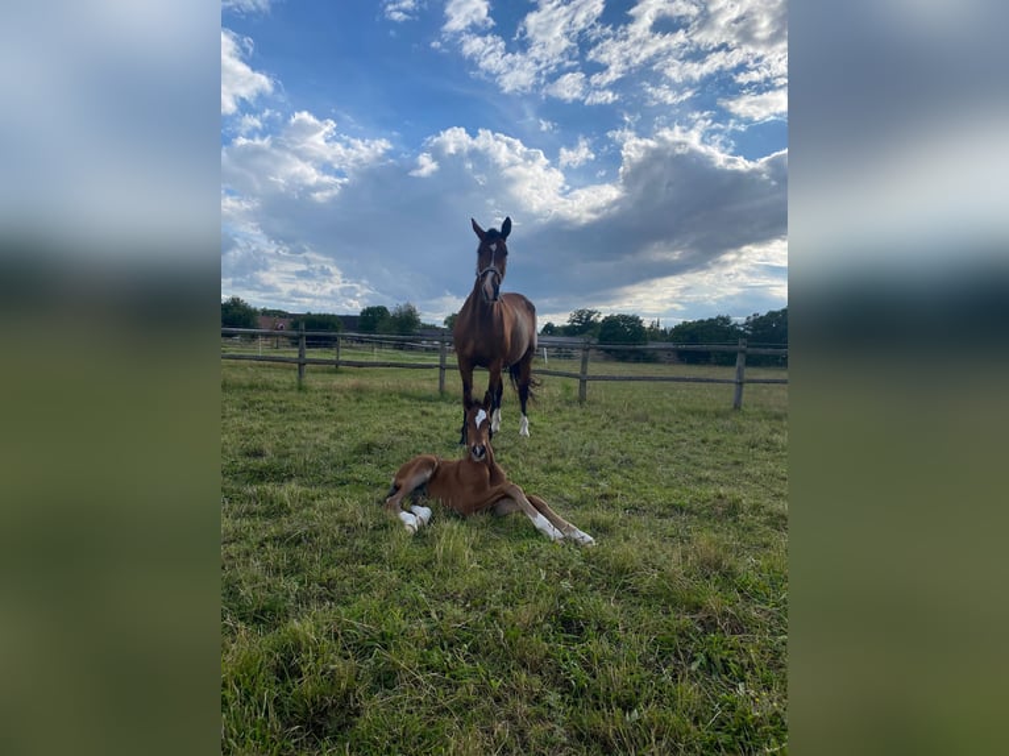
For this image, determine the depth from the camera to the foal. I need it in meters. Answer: 3.38 metres
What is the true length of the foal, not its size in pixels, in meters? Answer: 1.31 metres
